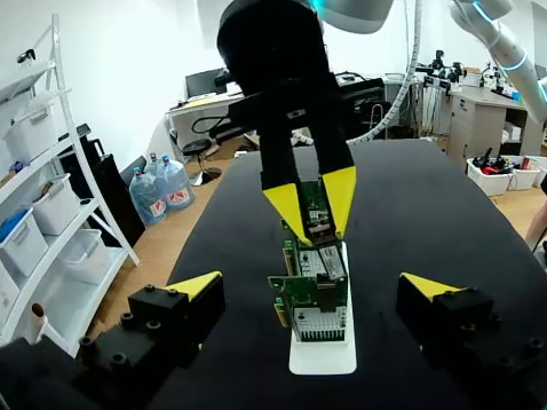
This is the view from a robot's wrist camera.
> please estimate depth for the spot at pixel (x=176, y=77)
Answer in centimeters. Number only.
269.6
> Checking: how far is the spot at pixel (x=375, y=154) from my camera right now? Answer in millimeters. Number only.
668
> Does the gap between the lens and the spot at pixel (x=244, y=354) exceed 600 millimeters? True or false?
false
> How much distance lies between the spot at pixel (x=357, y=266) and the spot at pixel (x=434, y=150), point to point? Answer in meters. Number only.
0.530
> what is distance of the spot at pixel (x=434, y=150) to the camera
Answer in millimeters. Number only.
622
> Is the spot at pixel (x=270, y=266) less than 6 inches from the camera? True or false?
false
